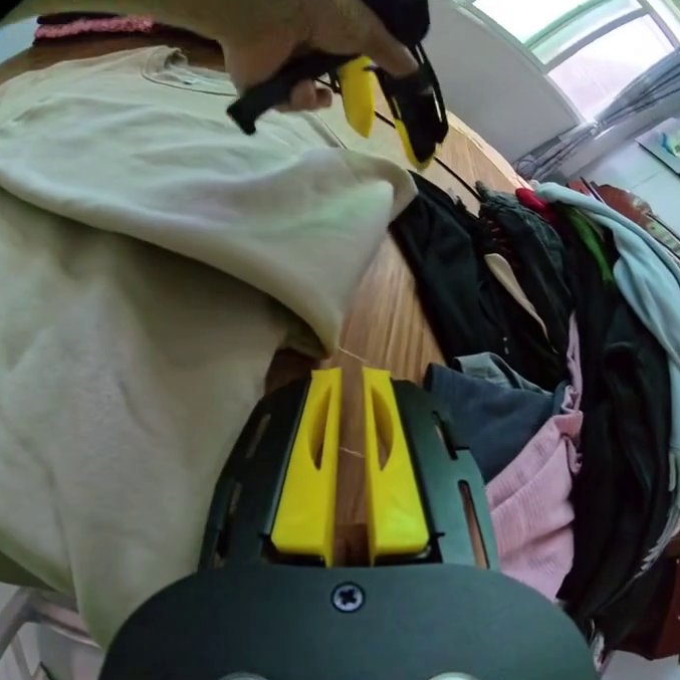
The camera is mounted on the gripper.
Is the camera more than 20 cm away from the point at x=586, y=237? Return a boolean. True
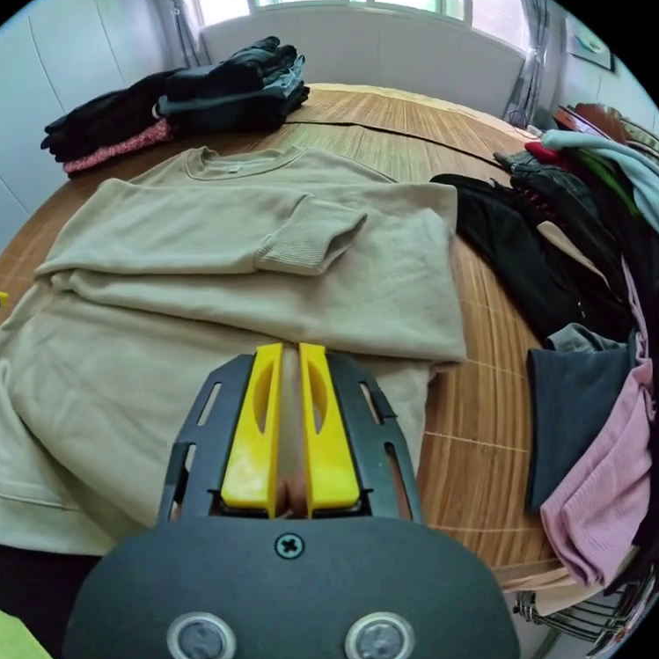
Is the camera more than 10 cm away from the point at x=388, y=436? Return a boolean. False
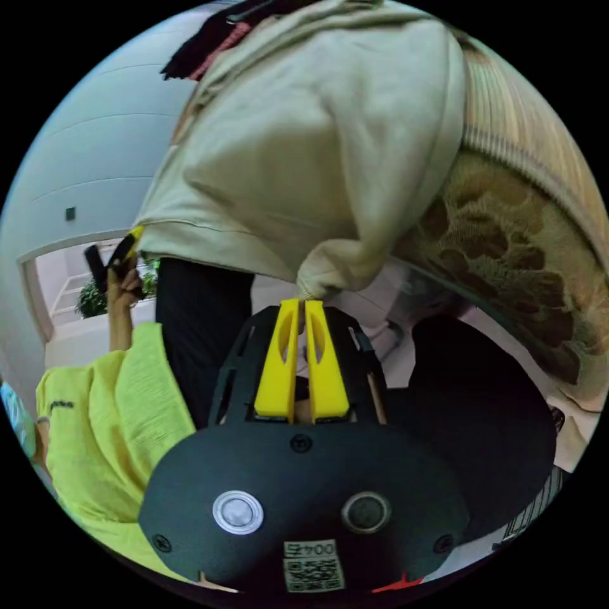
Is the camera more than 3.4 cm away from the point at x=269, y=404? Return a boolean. True
